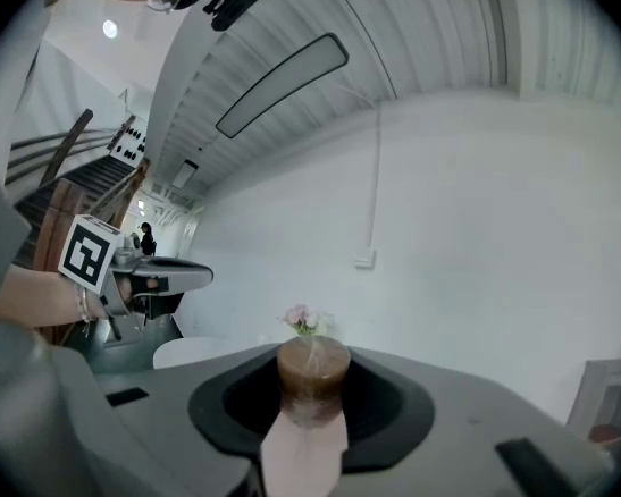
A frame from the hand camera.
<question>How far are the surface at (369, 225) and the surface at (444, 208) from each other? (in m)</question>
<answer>0.352 metres.</answer>
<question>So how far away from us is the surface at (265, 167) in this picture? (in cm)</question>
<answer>182.3 centimetres.</answer>
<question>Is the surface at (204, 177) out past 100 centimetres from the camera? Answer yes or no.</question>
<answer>Yes.</answer>
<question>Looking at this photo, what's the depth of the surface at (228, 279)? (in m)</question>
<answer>1.485 metres.</answer>
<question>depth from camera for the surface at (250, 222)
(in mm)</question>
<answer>1561 millimetres.</answer>
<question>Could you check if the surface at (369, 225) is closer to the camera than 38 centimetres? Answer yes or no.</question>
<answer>No.</answer>
